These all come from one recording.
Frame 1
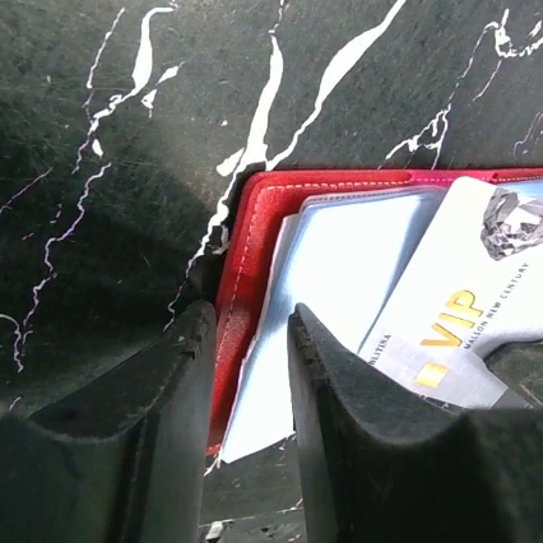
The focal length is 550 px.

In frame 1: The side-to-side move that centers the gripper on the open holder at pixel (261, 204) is 4 mm to the right.
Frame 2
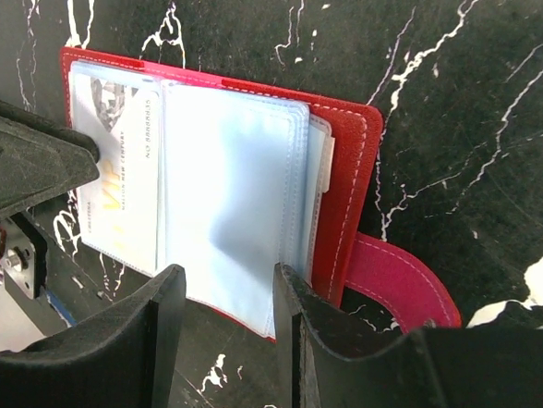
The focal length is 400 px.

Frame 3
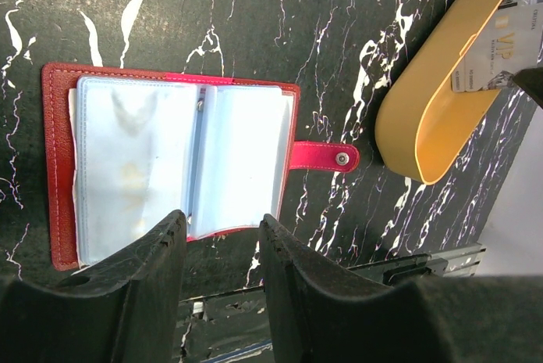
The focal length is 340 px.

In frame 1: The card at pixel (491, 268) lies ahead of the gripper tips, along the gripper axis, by 19 mm.
